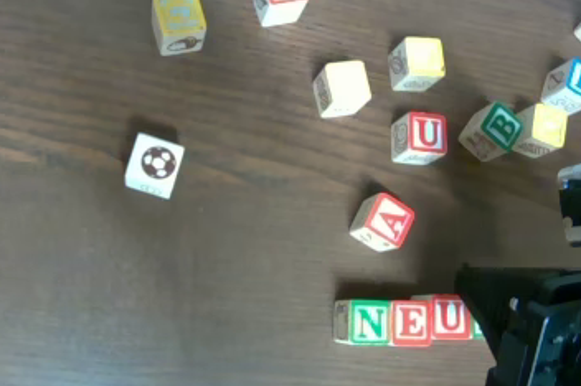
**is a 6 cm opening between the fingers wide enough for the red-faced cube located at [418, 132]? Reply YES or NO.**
YES.

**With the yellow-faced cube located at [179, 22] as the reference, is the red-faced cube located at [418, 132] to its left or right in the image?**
Right.

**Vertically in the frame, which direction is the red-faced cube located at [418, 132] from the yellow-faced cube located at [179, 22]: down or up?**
Down.

